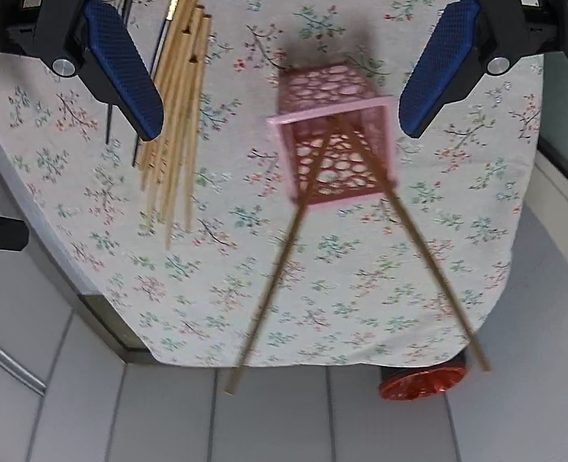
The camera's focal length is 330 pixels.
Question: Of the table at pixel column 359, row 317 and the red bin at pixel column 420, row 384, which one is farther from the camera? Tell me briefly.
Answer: That's the red bin.

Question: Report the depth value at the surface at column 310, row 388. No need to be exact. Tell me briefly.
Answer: The depth is 1039mm.

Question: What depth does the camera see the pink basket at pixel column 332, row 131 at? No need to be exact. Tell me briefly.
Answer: I'd estimate 281mm.

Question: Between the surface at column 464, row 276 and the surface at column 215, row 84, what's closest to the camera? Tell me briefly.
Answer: Should be the surface at column 215, row 84.

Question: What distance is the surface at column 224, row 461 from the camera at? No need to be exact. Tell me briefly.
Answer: Approximately 866mm.

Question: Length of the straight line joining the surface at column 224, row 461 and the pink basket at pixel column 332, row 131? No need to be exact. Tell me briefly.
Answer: Roughly 1051mm in a straight line.

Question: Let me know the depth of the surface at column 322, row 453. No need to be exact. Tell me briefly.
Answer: 857mm or so.

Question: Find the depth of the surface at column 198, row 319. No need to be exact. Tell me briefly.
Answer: Close to 501mm.

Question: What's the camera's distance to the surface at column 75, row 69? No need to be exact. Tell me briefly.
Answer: It's about 66mm away.

